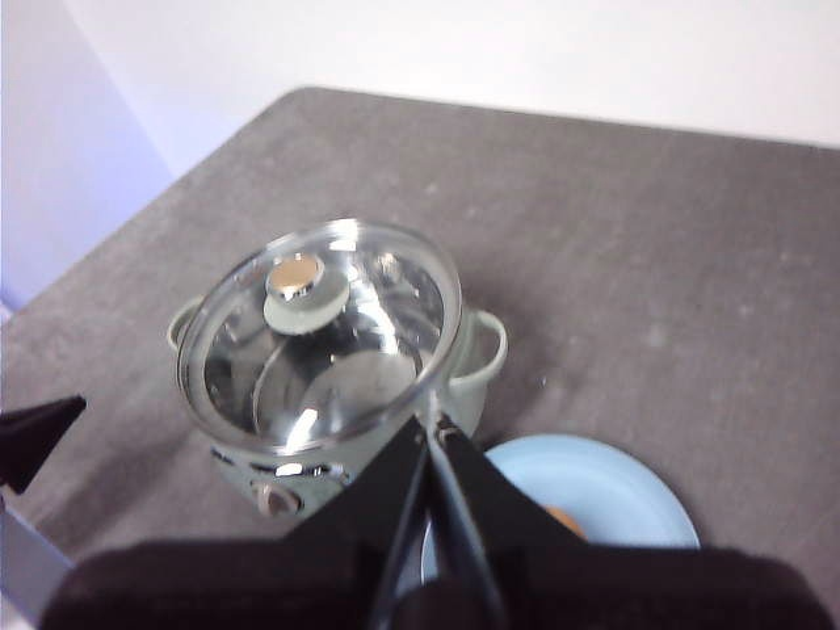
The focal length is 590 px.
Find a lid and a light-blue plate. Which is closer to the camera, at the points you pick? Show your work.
Lid: at (276, 348), depth: about 56.3 cm
Light-blue plate: at (605, 488), depth: about 47.3 cm
Depths: 47.3 < 56.3
Closer: light-blue plate
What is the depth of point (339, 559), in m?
0.056
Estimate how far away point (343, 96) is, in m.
1.030
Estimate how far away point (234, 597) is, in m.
0.052
